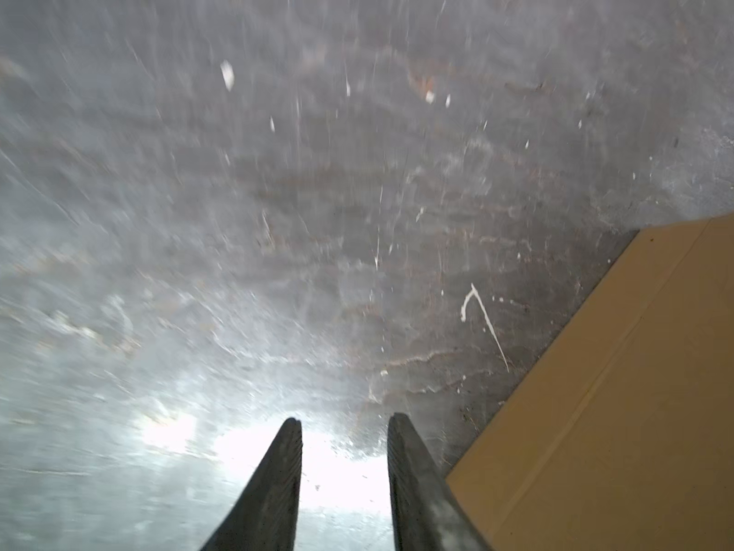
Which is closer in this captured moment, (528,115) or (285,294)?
(285,294)

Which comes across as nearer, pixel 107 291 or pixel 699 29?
pixel 107 291

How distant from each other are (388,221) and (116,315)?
161mm

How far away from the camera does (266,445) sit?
183 millimetres

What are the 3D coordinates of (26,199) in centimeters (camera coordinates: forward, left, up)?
(13.6, 16.5, 3.4)

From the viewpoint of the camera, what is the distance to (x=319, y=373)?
19.2 centimetres

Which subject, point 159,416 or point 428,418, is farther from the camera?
point 428,418

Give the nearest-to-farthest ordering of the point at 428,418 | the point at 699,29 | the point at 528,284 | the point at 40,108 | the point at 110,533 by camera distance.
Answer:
the point at 40,108
the point at 110,533
the point at 428,418
the point at 528,284
the point at 699,29

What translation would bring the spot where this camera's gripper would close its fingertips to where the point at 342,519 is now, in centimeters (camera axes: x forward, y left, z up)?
(10.6, 0.9, -9.8)

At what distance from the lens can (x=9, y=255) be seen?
135 mm

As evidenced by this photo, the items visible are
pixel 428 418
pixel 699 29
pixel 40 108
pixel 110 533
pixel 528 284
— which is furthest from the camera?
pixel 699 29

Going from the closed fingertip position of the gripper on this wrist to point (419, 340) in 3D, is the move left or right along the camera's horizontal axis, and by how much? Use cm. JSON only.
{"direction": "right", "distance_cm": 4.3}

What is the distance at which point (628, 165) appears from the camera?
0.914 feet

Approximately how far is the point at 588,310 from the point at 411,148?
0.184 m

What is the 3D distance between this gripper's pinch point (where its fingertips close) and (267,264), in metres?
0.109

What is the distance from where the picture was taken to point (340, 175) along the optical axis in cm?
19.0

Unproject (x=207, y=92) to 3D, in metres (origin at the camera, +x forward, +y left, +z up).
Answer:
(0.161, 0.089, 0.095)

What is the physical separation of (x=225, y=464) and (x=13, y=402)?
0.105 meters

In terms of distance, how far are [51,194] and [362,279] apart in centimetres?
16.8

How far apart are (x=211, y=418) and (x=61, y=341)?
0.083 m

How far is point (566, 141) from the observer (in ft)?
0.830

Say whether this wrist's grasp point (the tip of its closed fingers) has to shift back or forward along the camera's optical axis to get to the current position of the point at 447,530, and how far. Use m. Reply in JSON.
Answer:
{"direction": "back", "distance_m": 0.036}

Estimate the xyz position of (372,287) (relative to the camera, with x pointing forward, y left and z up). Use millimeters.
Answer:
(201, -3, -6)

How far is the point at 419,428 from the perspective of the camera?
0.219 m

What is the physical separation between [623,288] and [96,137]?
0.352 meters

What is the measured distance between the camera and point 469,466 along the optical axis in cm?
22.0

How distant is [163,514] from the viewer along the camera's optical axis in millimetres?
166
